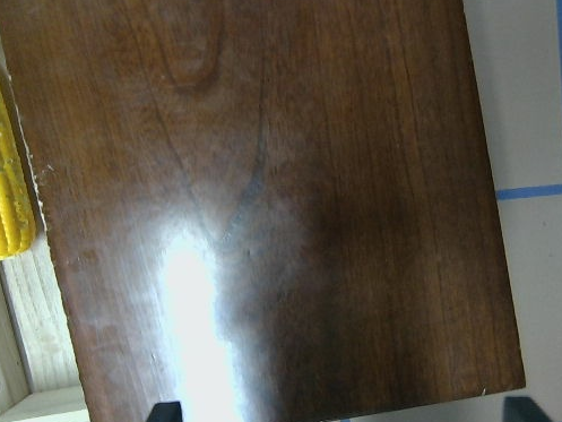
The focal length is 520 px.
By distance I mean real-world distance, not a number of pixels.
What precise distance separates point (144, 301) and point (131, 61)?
13.4 cm

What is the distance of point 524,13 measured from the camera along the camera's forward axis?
48.1 cm

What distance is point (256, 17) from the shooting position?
28.6cm

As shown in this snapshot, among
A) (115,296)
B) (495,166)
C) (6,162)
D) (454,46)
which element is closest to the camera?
(454,46)

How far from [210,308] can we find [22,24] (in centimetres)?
19.1

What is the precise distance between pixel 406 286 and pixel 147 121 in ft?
0.560

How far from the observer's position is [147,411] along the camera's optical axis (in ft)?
1.001

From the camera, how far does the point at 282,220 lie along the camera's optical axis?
0.959 ft

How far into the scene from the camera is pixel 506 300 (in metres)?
0.287

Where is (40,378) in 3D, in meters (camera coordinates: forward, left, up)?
(0.426, 0.194, -0.135)

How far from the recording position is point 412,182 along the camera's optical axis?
11.24 inches

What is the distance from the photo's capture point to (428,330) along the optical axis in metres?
0.291

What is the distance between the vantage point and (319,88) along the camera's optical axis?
0.286 metres

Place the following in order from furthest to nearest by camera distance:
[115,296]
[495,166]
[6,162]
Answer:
[495,166]
[6,162]
[115,296]

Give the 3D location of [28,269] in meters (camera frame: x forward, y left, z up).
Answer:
(0.417, 0.198, -0.046)

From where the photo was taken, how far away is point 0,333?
40.9 centimetres

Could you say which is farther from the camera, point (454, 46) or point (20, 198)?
point (20, 198)

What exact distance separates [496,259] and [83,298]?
0.770ft

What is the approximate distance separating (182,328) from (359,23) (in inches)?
7.69

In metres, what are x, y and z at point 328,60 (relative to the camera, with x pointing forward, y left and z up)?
(0.284, -0.026, 0.081)

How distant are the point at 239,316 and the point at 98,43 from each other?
0.170 metres

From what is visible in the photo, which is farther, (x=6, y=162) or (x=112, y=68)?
(x=6, y=162)
